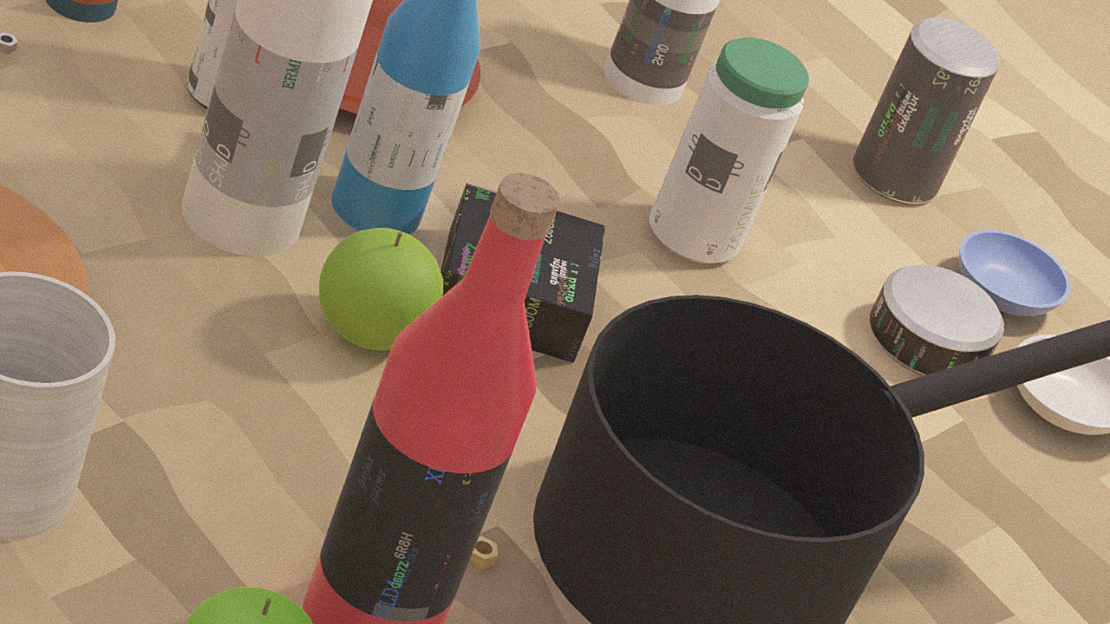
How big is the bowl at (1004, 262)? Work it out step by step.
Real size ≈ 7.6 cm
Edges: (973, 233), (1052, 308)
Size in the image = sqrt((1052 - 973)^2 + (308 - 233)^2) = 109 px
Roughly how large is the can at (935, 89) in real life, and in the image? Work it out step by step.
Real size ≈ 13.4 cm
Edges: (885, 198), (966, 24)
Size in the image = sqrt((966 - 885)^2 + (198 - 24)^2) = 192 px
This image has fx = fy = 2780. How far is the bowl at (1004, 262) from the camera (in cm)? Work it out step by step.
Distance = focal length * real size / size in the image = 2780 * 7.6 / 109 = 193.8 cm
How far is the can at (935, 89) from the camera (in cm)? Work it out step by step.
Distance = focal length * real size / size in the image = 2780 * 13.4 / 192 = 194.0 cm
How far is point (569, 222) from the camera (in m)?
1.774
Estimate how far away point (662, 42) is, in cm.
194.8
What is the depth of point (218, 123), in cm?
167.1
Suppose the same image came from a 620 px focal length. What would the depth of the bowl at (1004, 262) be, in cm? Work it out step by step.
Distance = focal length * real size / size in the image = 620 * 7.6 / 109 = 43.2 cm
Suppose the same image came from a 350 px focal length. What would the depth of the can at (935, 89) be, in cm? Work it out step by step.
Distance = focal length * real size / size in the image = 350 * 13.4 / 192 = 24.4 cm
